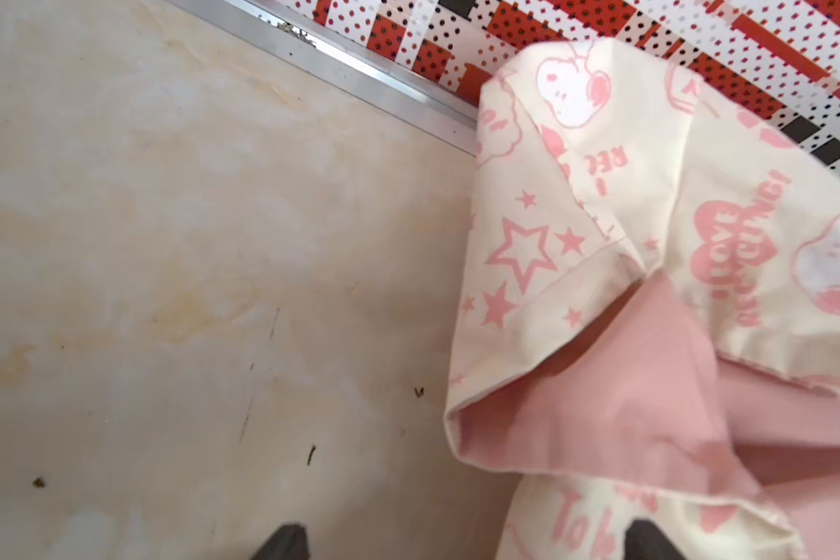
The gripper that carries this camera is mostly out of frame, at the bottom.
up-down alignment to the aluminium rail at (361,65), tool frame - Up: 5.8 centimeters
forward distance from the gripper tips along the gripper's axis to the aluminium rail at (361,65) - 26.0 centimeters
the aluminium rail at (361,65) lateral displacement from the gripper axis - Left: 6.2 centimeters
